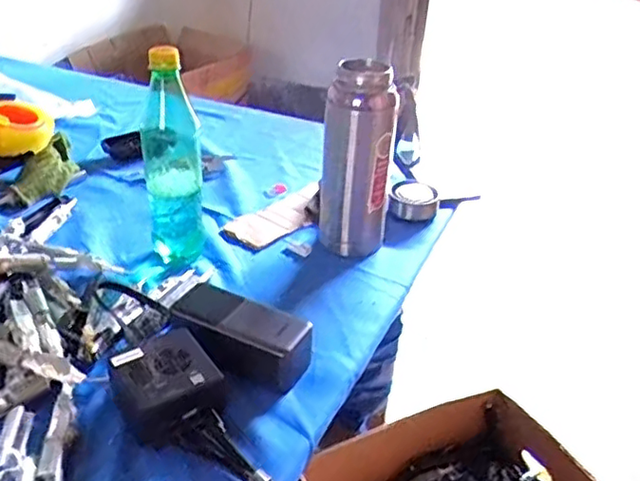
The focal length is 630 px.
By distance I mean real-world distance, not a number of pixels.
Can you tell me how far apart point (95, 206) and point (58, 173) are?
0.279 feet

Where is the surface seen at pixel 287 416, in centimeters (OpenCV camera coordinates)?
(-2.8, 15.0, 53.9)

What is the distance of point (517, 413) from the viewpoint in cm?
112.8

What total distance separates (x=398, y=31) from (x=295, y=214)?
1564mm

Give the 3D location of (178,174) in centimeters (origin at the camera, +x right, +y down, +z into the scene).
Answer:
(-15.3, -7.2, 68.9)

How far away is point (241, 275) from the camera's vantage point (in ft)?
2.352

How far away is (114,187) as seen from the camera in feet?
2.873

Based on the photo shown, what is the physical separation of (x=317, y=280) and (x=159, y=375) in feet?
0.801

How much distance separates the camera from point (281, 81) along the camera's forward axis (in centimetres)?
230.2

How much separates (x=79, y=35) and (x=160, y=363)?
1386 millimetres

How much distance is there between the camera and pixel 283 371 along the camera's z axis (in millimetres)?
561

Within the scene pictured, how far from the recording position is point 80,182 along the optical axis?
0.870 metres

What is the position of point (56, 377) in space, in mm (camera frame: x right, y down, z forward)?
(-222, 115, 532)

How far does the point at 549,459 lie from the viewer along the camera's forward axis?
1.101 meters

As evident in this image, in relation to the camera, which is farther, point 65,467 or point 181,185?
point 181,185

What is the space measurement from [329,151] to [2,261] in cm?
36.2

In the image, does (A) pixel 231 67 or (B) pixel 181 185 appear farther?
(A) pixel 231 67

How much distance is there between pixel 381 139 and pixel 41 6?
1.263 meters

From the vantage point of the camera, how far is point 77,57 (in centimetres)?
178.4

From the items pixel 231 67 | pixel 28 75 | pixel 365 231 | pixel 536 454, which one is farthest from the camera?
pixel 231 67

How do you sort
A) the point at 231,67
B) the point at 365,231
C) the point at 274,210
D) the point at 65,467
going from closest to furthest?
the point at 65,467, the point at 365,231, the point at 274,210, the point at 231,67

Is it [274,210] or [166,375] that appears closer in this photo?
[166,375]

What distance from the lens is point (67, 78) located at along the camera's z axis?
4.141 ft
